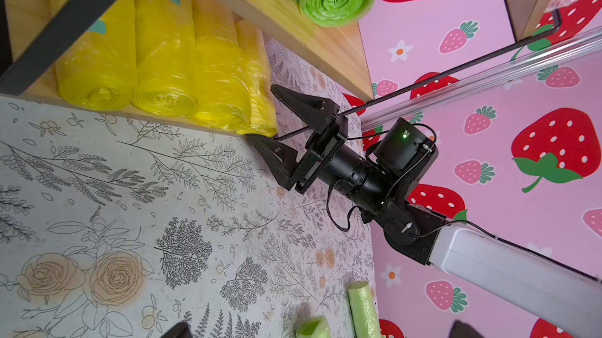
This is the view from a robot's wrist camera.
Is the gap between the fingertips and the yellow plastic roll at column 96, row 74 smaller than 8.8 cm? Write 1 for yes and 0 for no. 0
